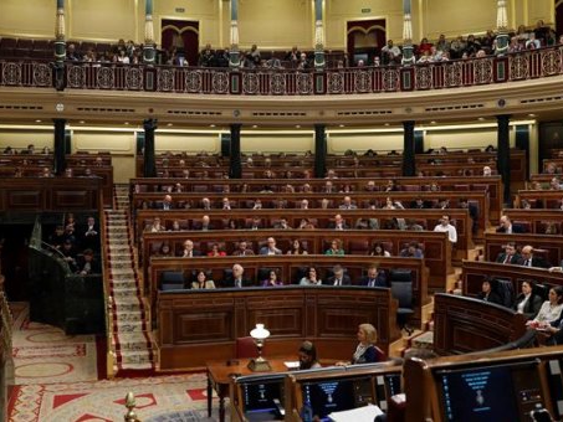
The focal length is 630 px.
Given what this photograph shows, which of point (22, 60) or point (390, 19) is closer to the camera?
point (22, 60)

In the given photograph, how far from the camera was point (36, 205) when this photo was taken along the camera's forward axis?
1285 cm

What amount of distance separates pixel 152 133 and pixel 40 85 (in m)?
2.91

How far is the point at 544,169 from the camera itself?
15034 millimetres

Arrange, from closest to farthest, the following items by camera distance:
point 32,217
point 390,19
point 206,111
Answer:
point 32,217, point 206,111, point 390,19

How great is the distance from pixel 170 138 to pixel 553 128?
35.4ft

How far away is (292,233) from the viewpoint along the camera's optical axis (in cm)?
1036

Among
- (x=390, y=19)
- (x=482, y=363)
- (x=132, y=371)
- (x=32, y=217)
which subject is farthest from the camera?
(x=390, y=19)

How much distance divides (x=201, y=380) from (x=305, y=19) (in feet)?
51.4

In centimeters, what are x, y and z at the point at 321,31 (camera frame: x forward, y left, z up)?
(1722, -108, 490)

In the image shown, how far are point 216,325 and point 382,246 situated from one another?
134 inches

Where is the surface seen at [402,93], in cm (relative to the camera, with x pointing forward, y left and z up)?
(1605, -303, 296)

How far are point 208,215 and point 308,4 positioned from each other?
1183cm

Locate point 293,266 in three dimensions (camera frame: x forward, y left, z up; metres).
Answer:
(9.28, -0.18, -0.81)

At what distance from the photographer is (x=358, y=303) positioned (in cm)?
827

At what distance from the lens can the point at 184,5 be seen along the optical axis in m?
20.1

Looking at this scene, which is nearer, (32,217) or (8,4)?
(32,217)

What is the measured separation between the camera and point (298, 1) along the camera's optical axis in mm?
20662

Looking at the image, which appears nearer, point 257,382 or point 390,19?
point 257,382

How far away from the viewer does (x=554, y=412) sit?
2763mm

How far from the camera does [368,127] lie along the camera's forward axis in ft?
61.3

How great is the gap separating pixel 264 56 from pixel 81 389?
1488 centimetres

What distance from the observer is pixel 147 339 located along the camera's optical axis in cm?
843
